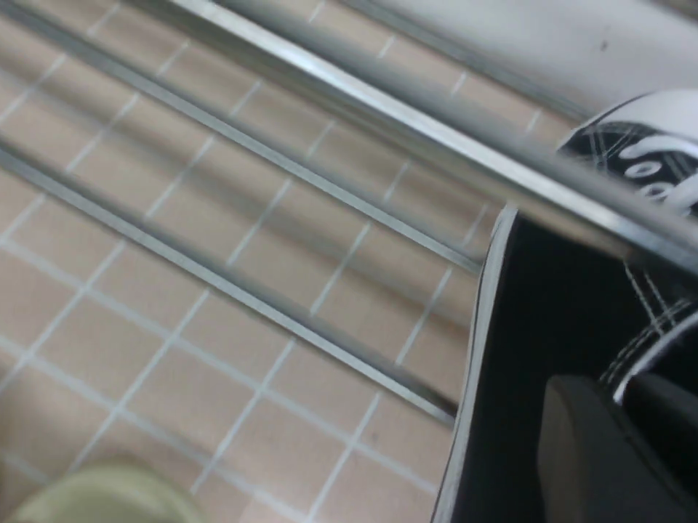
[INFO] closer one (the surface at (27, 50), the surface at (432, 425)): The surface at (432, 425)
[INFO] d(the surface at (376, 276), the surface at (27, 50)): 9 in
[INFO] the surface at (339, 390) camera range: 12 in
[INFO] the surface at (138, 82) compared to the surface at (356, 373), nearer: The surface at (356, 373)
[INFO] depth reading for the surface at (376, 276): 13 in
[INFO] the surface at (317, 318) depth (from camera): 13 in
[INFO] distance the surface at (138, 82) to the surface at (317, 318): 7 in
